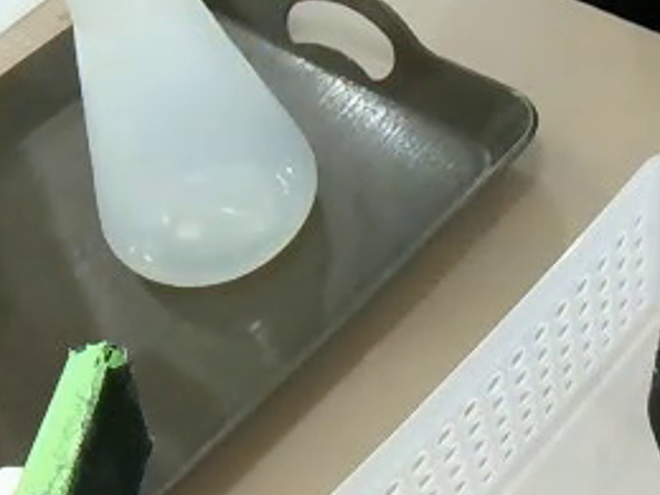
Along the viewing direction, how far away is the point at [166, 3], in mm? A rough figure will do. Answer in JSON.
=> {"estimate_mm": 326}
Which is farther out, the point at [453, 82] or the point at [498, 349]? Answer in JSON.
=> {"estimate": "point at [453, 82]"}
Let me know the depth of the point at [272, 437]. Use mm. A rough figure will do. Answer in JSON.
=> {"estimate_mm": 364}
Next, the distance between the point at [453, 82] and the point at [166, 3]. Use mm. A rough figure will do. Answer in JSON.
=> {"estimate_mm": 167}
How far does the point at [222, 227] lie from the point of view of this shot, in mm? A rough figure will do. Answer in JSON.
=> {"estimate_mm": 389}
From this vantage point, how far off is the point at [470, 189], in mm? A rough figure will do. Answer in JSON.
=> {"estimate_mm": 392}
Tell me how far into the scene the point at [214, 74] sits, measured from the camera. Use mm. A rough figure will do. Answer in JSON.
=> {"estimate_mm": 356}
